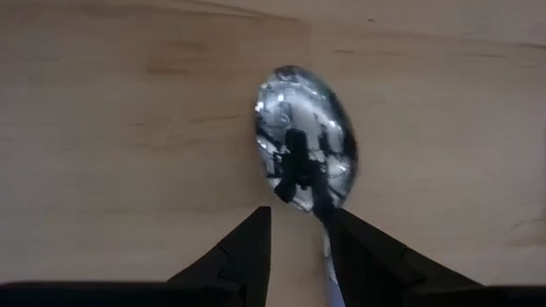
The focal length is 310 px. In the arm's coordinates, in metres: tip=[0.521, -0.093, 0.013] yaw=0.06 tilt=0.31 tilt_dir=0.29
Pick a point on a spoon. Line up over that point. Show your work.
Spoon: pixel (307, 145)
Going straight down, the gripper lands at: (289, 205)
Offset right in the image ≈ 0.002 m
Offset up in the image ≈ 0.027 m
Image right, in the arm's axes = (cos(yaw), sin(yaw)) = (cos(0.06), sin(0.06)) = (0.998, 0.060)
Image up, in the arm's axes = (-sin(yaw), cos(yaw)) = (-0.060, 0.998)
Move = offset right × image right + offset up × image up = 0.002 × (0.998, 0.060) + 0.027 × (-0.060, 0.998) = (0.000, 0.027) m
Goal = tip + move = (0.521, -0.093) + (0.000, 0.027) = (0.521, -0.066) m
Length of the move = √(0.000² + 0.027²) = 0.027 m
Already lined up (within 0.02 m)? 0.027 ≥ 0.02, so no
